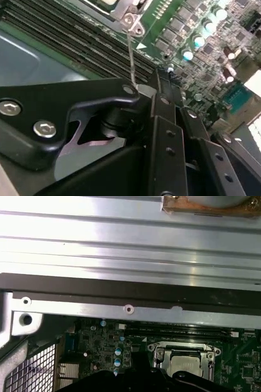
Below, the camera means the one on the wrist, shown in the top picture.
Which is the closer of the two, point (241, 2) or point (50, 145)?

Point (50, 145)

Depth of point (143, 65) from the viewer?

22.0 cm

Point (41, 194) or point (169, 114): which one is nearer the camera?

Point (41, 194)

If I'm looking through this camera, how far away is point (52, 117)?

7.9 cm

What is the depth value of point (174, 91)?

14.0 cm

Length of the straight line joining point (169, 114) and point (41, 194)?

6.4 cm

